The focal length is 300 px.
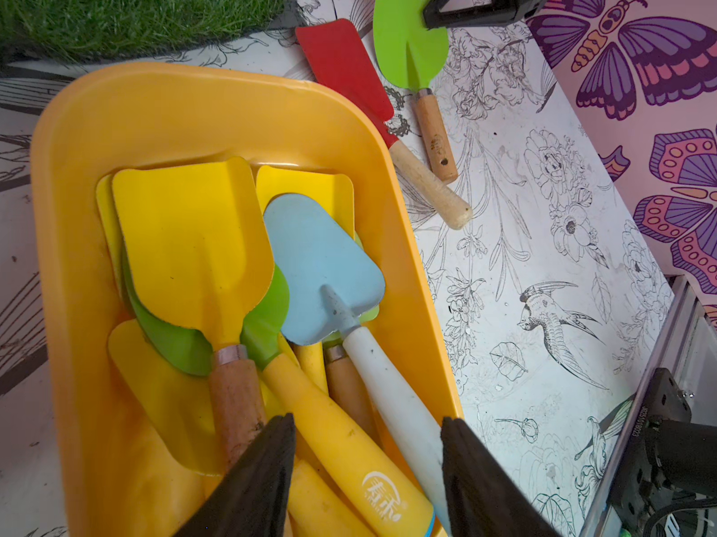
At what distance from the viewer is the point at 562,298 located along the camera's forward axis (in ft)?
1.085

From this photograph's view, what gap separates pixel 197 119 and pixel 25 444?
16.6 cm

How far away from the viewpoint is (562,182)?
385mm

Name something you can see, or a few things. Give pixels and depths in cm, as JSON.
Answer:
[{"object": "yellow storage box", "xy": [150, 111], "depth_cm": 15.3}, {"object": "blue shovel", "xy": [326, 269], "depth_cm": 19.5}]

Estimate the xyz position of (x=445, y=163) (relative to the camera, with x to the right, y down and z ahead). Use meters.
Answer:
(0.082, -0.093, 0.279)

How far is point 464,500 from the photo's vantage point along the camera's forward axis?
0.082 meters

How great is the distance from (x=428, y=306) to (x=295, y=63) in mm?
217

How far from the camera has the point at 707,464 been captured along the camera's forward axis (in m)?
0.280

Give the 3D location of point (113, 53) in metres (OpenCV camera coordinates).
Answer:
(-0.144, -0.119, 0.182)

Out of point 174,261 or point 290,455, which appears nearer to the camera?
point 290,455

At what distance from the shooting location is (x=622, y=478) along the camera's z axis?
0.972 ft

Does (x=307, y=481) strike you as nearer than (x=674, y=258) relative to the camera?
Yes

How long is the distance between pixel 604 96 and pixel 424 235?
1.426 feet

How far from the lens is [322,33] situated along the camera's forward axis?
24.8 centimetres

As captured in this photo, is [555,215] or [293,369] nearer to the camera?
[293,369]

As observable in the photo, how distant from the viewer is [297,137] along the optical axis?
197 mm

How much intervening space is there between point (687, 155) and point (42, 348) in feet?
2.300

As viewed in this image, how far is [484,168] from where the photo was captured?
0.324 metres
